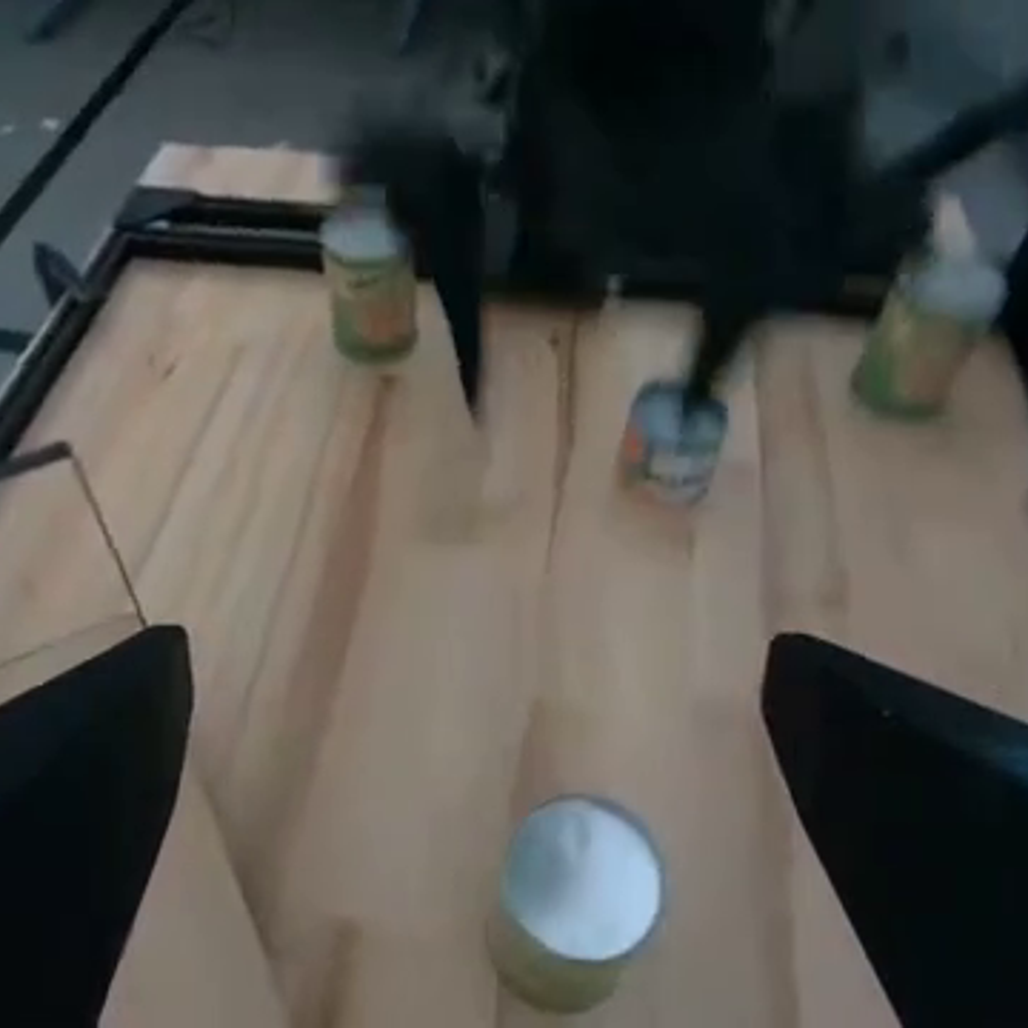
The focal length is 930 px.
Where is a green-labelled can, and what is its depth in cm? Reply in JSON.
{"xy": [943, 298], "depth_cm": 60.1}
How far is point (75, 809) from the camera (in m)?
0.076
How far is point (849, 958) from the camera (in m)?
0.443
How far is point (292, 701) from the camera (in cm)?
53.7
